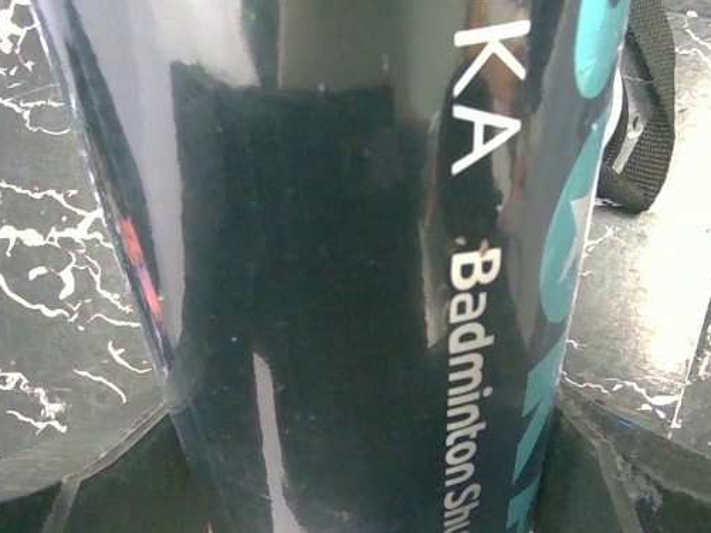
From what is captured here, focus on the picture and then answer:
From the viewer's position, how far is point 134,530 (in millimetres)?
92

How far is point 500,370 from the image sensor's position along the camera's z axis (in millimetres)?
75

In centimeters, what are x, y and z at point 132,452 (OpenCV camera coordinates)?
(-3.3, 2.8, 9.1)

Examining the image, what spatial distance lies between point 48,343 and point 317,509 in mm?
298

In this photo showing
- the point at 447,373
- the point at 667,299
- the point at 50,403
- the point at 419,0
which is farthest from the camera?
the point at 50,403

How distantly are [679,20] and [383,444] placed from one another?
263 mm

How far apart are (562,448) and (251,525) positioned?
5.5 centimetres

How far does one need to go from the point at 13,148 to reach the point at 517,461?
0.35 m

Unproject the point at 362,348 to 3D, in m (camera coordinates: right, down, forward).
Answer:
(0.001, 0.009, 0.068)

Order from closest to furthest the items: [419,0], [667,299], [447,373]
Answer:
1. [419,0]
2. [447,373]
3. [667,299]

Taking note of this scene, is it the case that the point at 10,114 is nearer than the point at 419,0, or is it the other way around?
the point at 419,0

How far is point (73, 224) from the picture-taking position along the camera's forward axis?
336mm

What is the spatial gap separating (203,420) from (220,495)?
1.8 centimetres

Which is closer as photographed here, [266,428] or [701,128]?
[266,428]

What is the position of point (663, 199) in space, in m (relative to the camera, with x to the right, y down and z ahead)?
(0.131, -0.029, 0.258)

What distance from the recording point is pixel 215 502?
0.323 feet

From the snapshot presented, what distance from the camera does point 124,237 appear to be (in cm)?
7.3

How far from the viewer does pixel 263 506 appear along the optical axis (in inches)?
3.45

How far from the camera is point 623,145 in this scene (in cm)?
26.2

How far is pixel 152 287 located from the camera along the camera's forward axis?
0.07 m

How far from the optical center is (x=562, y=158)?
0.209 ft

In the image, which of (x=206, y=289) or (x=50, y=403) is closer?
(x=206, y=289)

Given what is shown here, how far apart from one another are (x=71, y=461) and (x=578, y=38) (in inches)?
3.16
